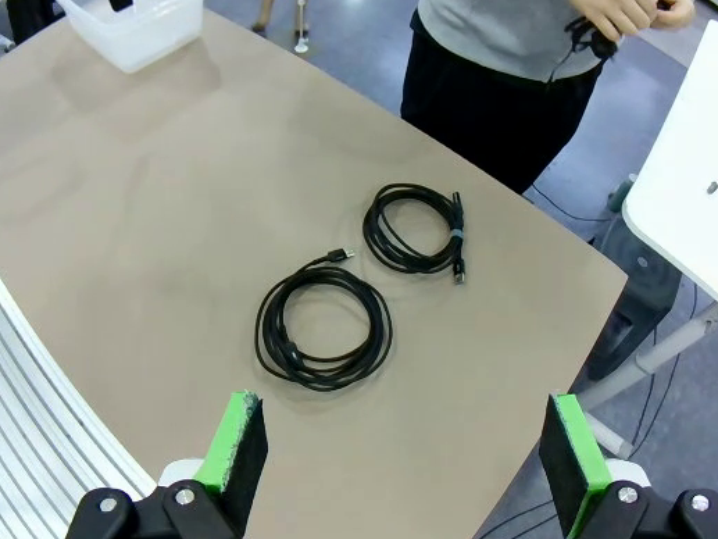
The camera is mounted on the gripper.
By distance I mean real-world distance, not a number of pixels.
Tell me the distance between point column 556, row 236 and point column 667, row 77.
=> approx. 2662 mm
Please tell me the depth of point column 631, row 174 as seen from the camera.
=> approx. 1998 mm
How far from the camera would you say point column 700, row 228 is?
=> approx. 718 mm
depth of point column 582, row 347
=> approx. 587 mm
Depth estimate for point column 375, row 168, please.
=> approx. 703 mm
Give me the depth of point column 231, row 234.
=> approx. 630 mm
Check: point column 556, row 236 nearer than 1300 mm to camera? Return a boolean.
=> true
